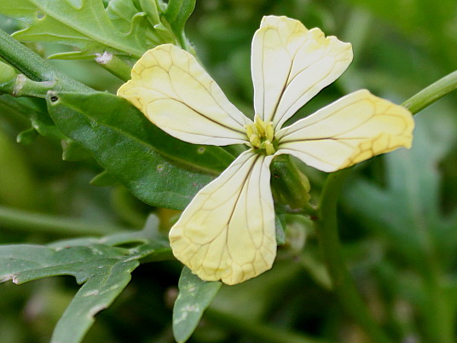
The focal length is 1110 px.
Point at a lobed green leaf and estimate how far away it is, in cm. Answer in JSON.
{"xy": [57, 260], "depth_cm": 11.3}
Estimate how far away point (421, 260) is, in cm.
15.7
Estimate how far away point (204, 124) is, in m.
0.110
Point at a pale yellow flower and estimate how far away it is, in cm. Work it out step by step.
Location: (214, 120)
Opposite edges: (170, 246), (347, 43)
Apparent span = sqrt((347 - 170)**2 + (246 - 43)**2) = 269 px
Physical span ~ 2.6 cm
Distance from the camera = focal length * physical span / apparent span = 1110 * 2.6 / 269 = 10.7 cm
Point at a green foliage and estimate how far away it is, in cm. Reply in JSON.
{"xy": [66, 11], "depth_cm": 11.4}
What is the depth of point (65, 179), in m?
0.182
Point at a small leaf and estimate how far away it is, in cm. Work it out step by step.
Location: (137, 148)
Opposite edges: (49, 98), (204, 185)
Apparent span = sqrt((204 - 49)**2 + (185 - 98)**2) = 178 px
Physical span ~ 1.8 cm
Distance from the camera = focal length * physical span / apparent span = 1110 * 1.8 / 178 = 11.2 cm
